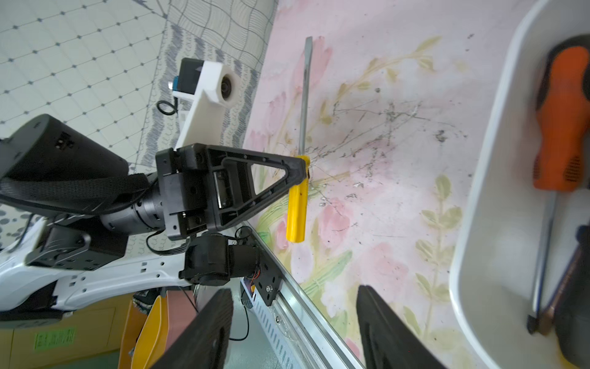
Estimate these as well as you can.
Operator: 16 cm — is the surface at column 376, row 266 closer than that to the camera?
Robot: nope
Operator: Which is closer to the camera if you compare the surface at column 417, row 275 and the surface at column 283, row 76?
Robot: the surface at column 417, row 275
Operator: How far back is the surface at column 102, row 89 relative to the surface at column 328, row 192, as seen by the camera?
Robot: 14.4 cm
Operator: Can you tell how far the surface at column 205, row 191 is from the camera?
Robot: 17.0 cm
